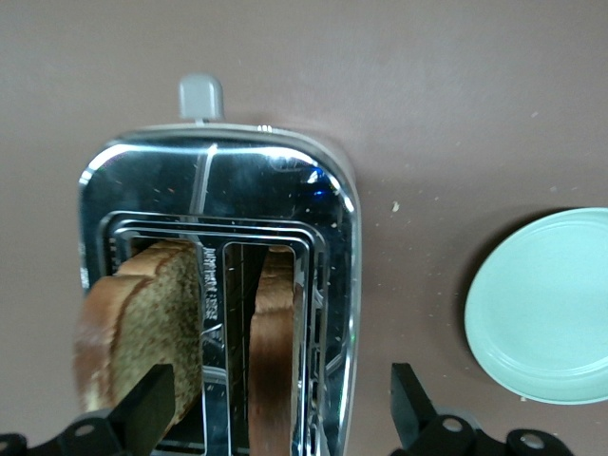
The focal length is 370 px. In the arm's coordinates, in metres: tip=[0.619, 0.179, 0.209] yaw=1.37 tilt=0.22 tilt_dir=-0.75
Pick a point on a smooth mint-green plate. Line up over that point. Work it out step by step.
Smooth mint-green plate: pixel (537, 299)
Going straight down, the gripper lands at: (284, 370)
Gap right in the picture ~ 0.213 m
Gap up in the picture ~ -0.061 m, ignoring height (the point only appears above the landing spot because of the viewpoint)
Picture right, in the arm's axes = (cos(yaw), sin(yaw)) = (cos(1.37), sin(1.37)) = (0.199, 0.980)
Picture up, in the arm's axes = (-sin(yaw), cos(yaw)) = (-0.980, 0.199)
Move = gap right * picture right + gap up * picture up = 0.213 * (0.199, 0.980) + (-0.061) * (-0.980, 0.199) = (0.102, 0.197) m
New position = tip + move = (0.619, 0.179) + (0.102, 0.197) = (0.721, 0.376) m
Distance to move = sqrt(0.102**2 + 0.197**2) = 0.222 m
Lined up before moving (within 0.02 m)? 0.222 >= 0.02, so no
